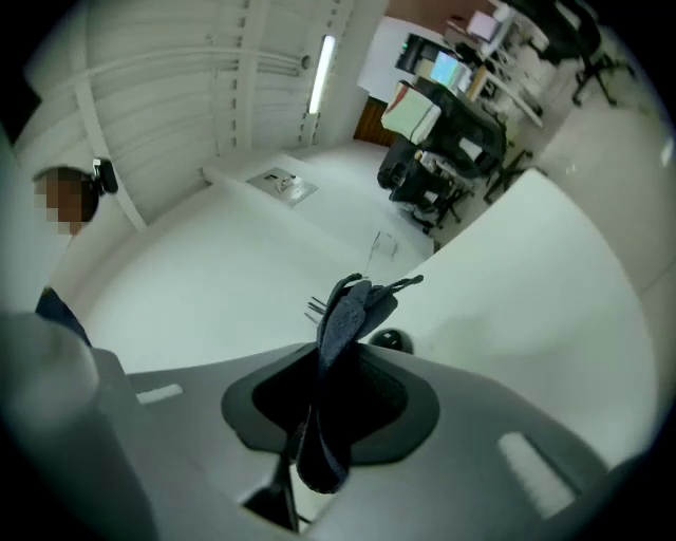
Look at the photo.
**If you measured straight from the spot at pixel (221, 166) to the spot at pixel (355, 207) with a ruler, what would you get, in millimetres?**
Estimated: 1548 millimetres.

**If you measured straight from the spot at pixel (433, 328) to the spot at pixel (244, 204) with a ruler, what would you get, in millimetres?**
Estimated: 1769 millimetres.

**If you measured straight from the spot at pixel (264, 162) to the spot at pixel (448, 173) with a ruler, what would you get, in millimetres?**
Estimated: 2154 millimetres.

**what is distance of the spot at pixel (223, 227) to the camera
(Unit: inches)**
Estimated at 48.8 inches.

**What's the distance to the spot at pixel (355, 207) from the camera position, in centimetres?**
The camera is 157.9 centimetres from the spot at pixel (355, 207).

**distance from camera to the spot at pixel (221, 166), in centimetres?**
Close to 137.0 centimetres.

